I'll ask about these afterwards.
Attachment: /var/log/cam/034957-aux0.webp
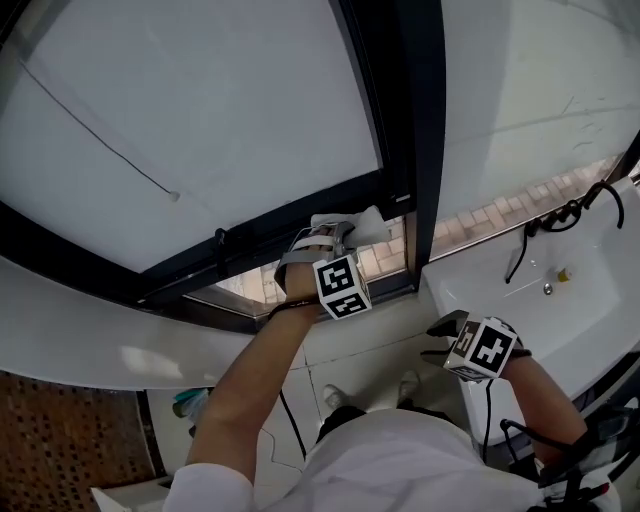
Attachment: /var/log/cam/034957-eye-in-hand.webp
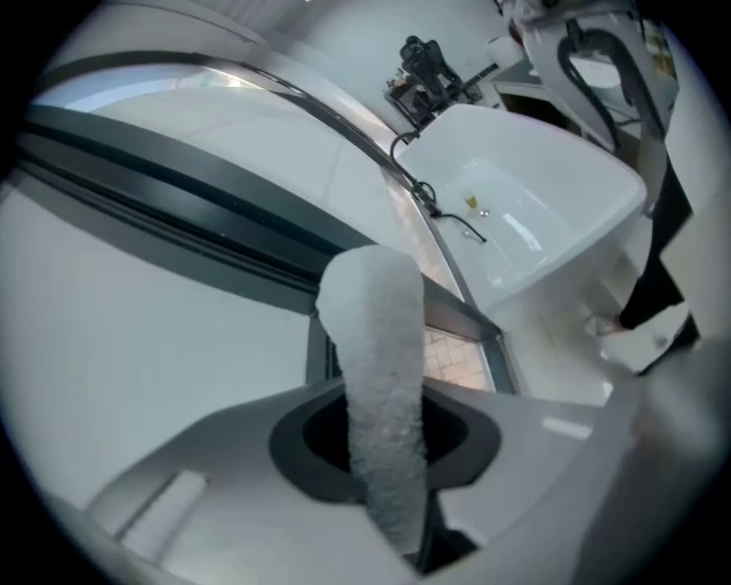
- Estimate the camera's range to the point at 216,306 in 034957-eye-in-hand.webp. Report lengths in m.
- Roughly 0.147 m from the viewpoint.
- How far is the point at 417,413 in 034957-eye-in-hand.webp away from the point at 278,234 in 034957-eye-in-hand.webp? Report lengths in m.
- Estimated: 0.196 m.
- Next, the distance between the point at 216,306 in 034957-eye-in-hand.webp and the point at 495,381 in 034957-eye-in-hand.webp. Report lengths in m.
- roughly 0.912 m
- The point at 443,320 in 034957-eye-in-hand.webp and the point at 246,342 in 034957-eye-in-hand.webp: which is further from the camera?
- The point at 443,320 in 034957-eye-in-hand.webp is deeper.
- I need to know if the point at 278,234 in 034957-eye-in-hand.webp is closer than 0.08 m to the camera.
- No.
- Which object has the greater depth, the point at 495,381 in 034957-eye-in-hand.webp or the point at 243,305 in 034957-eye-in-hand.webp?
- The point at 495,381 in 034957-eye-in-hand.webp is more distant.
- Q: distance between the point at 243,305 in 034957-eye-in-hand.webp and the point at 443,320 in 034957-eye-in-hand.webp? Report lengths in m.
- About 0.438 m.
